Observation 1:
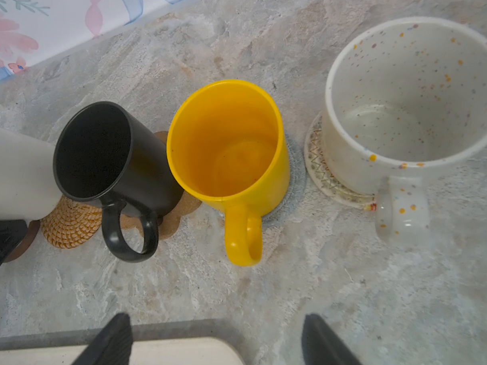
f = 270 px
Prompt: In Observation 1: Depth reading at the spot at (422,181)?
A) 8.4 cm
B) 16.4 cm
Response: B) 16.4 cm

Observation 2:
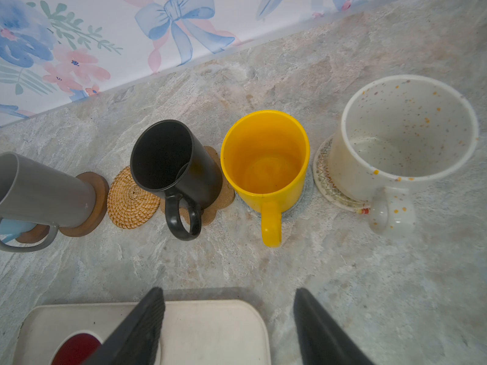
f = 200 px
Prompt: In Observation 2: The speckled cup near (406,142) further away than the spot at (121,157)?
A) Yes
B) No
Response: B) No

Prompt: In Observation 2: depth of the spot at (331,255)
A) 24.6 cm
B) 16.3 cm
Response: A) 24.6 cm

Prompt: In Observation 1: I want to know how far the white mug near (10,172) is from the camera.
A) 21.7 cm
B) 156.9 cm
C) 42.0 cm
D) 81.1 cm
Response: A) 21.7 cm

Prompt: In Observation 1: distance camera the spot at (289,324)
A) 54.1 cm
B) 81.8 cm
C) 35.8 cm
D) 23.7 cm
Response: D) 23.7 cm

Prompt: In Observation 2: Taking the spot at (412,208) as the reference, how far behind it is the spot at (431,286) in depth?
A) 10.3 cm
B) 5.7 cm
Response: B) 5.7 cm

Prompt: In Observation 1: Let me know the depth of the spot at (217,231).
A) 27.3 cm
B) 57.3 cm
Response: A) 27.3 cm

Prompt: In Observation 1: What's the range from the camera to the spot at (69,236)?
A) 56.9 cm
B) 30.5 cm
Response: B) 30.5 cm

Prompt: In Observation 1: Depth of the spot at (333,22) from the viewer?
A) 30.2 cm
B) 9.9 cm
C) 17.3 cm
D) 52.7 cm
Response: A) 30.2 cm

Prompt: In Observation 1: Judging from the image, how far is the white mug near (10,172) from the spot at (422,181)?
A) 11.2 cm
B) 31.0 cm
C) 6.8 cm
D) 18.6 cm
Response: B) 31.0 cm

